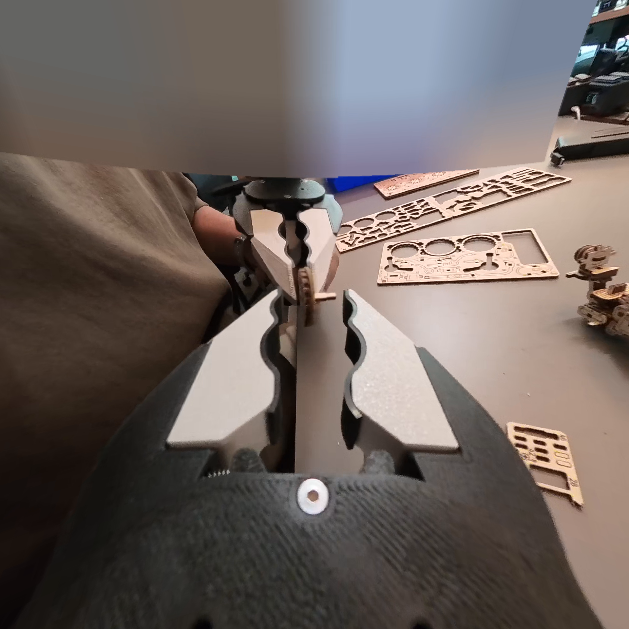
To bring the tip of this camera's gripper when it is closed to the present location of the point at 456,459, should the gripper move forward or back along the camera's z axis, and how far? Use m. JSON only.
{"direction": "back", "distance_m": 0.093}

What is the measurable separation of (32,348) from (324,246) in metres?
0.159

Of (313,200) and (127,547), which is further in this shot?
(313,200)

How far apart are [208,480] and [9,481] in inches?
4.18

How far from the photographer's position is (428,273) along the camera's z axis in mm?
294

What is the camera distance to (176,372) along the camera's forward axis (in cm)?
8.2

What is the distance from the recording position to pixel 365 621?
37mm

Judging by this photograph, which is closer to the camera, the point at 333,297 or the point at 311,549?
the point at 311,549

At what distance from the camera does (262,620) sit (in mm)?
37

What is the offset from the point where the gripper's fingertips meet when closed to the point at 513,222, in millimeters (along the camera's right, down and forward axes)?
(247, -99, 175)

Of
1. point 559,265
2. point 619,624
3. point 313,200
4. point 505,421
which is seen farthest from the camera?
point 559,265

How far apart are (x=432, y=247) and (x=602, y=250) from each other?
160mm

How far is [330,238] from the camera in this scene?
0.193 m

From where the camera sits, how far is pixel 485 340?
0.710 ft

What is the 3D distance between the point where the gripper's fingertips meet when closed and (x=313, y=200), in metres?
0.115

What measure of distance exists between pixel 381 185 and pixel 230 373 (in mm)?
543

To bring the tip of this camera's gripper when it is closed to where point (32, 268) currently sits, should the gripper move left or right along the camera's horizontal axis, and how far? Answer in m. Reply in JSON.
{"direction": "left", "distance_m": 0.127}

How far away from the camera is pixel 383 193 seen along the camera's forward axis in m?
0.489

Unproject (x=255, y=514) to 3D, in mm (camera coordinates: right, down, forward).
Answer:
(-11, 36, 47)

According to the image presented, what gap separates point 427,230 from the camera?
36.6 cm

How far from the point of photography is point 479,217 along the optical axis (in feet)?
1.173

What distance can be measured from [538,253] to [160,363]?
36.3cm

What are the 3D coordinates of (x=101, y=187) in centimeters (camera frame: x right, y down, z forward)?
(-13.1, -7.8, 16.2)

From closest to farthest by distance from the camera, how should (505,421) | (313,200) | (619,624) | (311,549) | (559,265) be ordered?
1. (311,549)
2. (619,624)
3. (505,421)
4. (313,200)
5. (559,265)

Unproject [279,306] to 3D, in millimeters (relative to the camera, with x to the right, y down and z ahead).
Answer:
(-16, -4, 122)

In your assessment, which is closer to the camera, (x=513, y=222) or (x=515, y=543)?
(x=515, y=543)

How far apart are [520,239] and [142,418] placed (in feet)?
1.242
